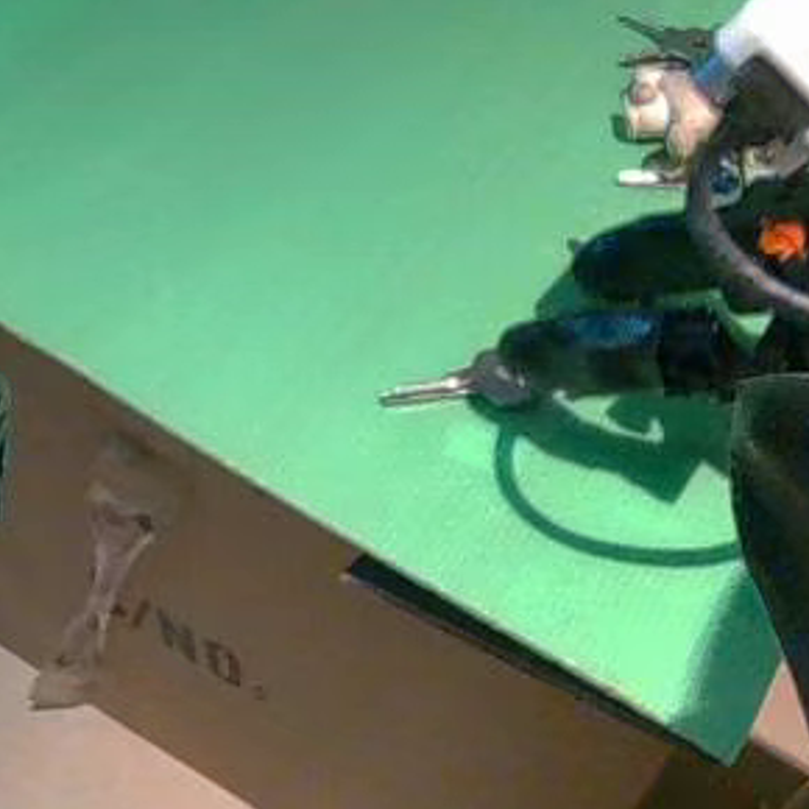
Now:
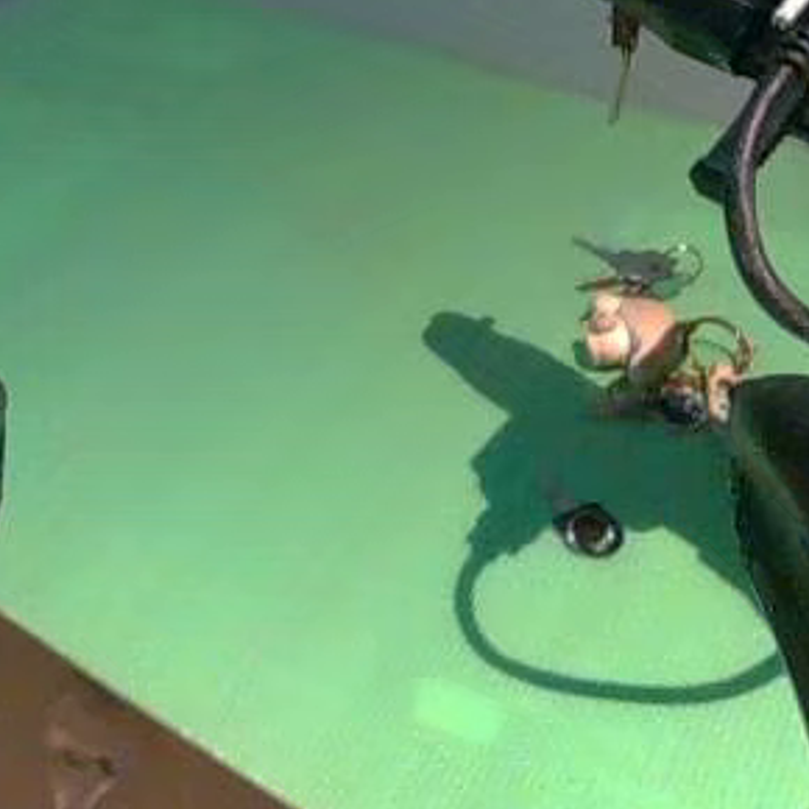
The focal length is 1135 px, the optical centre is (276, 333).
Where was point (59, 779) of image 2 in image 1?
[100, 535]
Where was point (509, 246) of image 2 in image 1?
[549, 24]
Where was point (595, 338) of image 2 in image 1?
[635, 110]
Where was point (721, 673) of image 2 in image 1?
hidden
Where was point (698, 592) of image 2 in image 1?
hidden
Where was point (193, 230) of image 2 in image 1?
[230, 3]
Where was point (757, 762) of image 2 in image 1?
hidden
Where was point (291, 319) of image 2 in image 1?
[328, 90]
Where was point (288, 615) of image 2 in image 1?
[323, 362]
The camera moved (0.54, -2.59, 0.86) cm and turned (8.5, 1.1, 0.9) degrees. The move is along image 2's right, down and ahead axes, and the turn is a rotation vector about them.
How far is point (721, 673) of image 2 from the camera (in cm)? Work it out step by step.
Same point in image 1: hidden, so can't triangulate
Depth ≈ 36.0 cm
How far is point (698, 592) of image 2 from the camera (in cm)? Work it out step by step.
Same point in image 1: hidden, so can't triangulate
Depth ≈ 38.4 cm
